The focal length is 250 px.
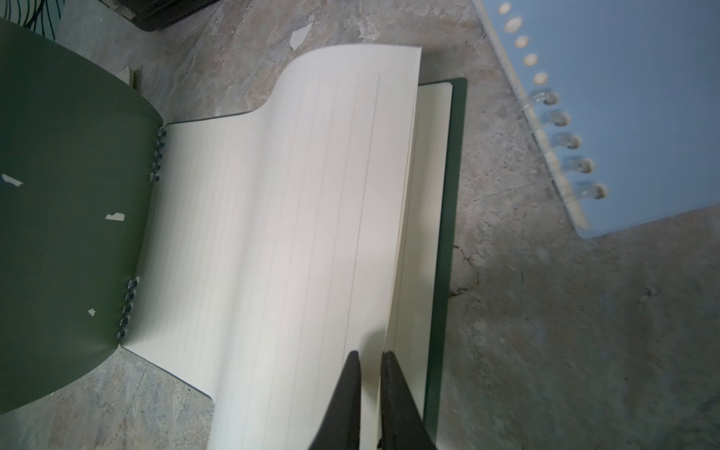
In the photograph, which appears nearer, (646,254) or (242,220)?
(646,254)

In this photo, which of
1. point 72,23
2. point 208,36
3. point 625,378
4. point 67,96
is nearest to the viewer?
point 625,378

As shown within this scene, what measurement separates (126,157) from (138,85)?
0.139 m

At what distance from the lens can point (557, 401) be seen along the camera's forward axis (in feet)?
0.305

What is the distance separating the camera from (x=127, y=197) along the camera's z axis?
19.4cm

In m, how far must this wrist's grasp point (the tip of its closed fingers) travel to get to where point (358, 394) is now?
0.019

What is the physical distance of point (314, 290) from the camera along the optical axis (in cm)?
11.7

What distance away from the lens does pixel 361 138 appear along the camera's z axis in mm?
118

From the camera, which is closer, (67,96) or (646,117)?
(646,117)

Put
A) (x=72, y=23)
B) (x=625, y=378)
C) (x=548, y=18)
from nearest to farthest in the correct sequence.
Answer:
(x=625, y=378)
(x=548, y=18)
(x=72, y=23)

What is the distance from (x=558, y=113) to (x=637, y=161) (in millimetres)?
32

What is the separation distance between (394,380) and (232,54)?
25.0cm

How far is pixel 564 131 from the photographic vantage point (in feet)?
0.338

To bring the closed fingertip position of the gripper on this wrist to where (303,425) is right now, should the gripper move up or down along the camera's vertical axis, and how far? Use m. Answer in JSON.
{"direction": "down", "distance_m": 0.033}

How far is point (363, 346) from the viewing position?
10.8cm

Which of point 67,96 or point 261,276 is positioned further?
point 67,96

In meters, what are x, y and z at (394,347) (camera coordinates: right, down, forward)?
(0.013, 0.054, 0.118)

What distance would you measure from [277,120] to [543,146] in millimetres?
133

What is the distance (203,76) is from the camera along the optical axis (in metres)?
0.223

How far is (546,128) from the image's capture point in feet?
0.347

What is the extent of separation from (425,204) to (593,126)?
2.76 inches

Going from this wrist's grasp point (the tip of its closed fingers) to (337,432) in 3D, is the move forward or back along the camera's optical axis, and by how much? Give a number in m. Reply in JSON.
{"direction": "back", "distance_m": 0.035}

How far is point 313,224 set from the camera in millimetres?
121

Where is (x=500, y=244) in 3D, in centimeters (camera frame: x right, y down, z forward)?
(5.7, 0.9, 10.8)

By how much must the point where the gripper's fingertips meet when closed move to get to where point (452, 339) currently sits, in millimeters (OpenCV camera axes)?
(37, -3, 15)

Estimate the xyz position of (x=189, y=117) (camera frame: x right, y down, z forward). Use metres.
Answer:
(-0.154, -0.086, 0.221)

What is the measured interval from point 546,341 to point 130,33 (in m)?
0.482
